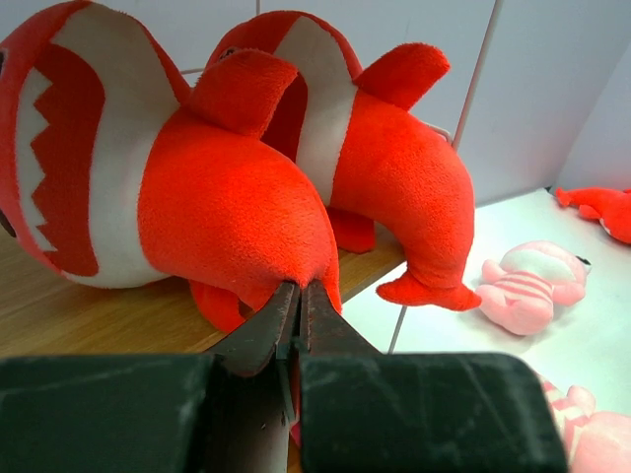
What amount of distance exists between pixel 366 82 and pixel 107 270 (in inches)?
6.10

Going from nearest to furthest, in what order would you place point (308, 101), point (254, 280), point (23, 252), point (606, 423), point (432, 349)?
point (254, 280) < point (308, 101) < point (23, 252) < point (606, 423) < point (432, 349)

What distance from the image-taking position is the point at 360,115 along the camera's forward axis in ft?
0.651

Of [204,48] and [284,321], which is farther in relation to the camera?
[204,48]

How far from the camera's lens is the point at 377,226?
0.249m

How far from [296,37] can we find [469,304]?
18.8 cm

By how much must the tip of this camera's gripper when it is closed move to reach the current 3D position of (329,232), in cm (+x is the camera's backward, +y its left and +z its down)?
(-0.2, -1.0, -2.0)

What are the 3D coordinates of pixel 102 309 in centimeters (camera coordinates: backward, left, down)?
(-19.0, 10.7, 3.4)

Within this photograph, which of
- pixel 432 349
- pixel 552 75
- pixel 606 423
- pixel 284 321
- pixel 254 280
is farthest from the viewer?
pixel 552 75

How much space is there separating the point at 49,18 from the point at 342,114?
12.4cm

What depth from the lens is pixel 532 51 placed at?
0.614m

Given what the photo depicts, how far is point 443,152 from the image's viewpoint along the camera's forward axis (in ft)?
0.671

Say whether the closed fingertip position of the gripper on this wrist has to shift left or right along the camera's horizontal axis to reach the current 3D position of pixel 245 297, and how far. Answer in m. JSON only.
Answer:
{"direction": "left", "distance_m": 0.021}

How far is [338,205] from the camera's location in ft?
0.726

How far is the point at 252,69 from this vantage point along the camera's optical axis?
0.140 m

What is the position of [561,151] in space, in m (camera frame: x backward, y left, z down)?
(-0.839, -0.534, -0.200)

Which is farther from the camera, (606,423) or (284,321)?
(606,423)

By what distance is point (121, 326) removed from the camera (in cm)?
18.3

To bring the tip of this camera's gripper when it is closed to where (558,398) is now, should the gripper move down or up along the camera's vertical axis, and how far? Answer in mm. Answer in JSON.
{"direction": "down", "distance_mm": 137}

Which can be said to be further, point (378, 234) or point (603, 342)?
point (603, 342)

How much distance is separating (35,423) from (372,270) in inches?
8.17

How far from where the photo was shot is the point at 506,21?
21.69 inches

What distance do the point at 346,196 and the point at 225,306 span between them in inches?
3.47

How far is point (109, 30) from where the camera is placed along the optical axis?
13.9 cm

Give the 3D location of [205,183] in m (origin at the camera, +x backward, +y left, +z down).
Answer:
(-0.139, 0.041, -0.021)

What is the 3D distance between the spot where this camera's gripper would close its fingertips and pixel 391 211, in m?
0.084

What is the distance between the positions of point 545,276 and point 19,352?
57.4 cm
